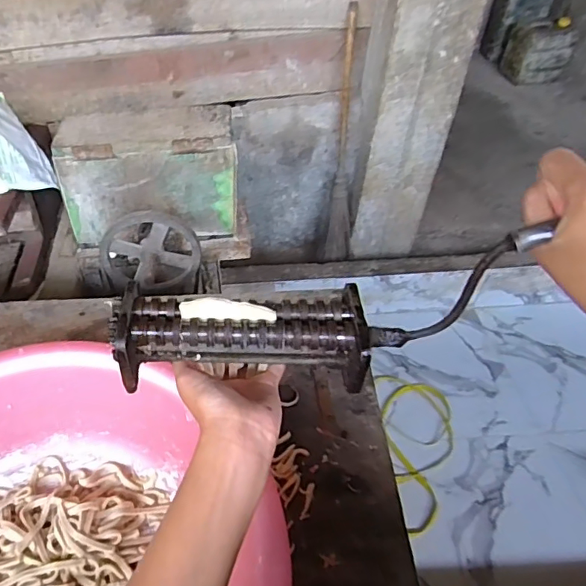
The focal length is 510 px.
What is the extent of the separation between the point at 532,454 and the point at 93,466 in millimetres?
1323

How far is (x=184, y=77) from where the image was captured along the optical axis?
5.352ft

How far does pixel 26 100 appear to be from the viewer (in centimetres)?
150.7

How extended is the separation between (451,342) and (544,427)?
0.350 metres

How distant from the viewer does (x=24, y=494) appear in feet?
1.584

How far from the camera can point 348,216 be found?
188.5cm

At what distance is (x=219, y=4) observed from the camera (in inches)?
59.69

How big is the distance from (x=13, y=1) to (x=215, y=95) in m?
0.667

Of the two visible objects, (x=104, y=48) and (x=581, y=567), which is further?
(x=104, y=48)

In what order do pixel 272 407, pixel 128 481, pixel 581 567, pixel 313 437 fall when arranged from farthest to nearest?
pixel 581 567 > pixel 313 437 > pixel 128 481 > pixel 272 407

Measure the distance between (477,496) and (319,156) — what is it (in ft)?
3.818

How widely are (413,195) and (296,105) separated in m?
0.503

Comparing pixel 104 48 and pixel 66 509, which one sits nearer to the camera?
pixel 66 509

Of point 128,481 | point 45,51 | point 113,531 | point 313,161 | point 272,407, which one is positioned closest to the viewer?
point 272,407

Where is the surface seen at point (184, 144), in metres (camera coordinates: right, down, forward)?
(-0.207, -0.276, 0.922)

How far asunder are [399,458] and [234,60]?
4.284ft

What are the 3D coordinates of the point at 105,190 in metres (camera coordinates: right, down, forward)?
(-0.378, -0.205, 0.965)

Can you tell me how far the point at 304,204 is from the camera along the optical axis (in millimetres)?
1965

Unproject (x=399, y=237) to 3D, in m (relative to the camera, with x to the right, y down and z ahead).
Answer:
(0.372, -0.201, 1.962)

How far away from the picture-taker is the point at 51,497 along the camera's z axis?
0.472 meters

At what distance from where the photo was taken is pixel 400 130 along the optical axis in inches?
66.00

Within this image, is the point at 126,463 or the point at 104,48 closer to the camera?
the point at 126,463

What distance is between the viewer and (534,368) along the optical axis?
1724 millimetres
